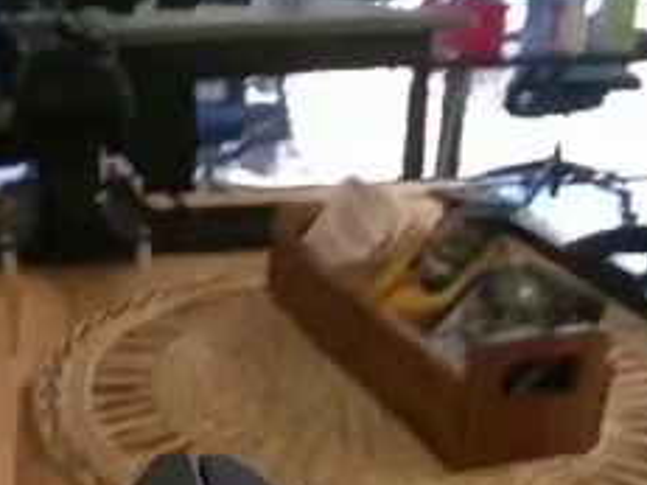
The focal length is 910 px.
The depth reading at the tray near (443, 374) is 17.7 inches.
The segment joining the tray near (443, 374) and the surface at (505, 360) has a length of 1.2 inches.
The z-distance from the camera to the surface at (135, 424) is 18.1 inches.
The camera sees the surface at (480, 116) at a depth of 154.7 inches.
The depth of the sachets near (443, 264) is 21.0 inches.
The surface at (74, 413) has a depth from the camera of 18.3 inches.
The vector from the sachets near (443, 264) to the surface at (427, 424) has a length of 4.1 inches.
